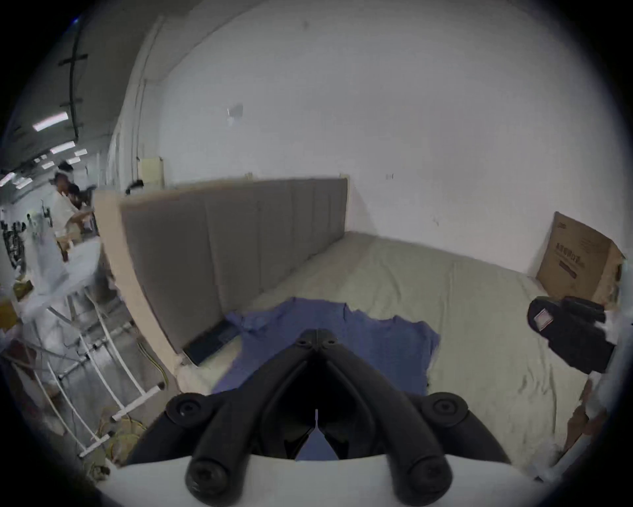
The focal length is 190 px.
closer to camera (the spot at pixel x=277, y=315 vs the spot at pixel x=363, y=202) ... The spot at pixel x=277, y=315.
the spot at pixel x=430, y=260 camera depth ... 809 mm.
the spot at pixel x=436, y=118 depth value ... 740 mm.
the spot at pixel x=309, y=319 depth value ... 466 mm.
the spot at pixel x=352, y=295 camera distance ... 576 mm.
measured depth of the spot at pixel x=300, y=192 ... 633 mm.
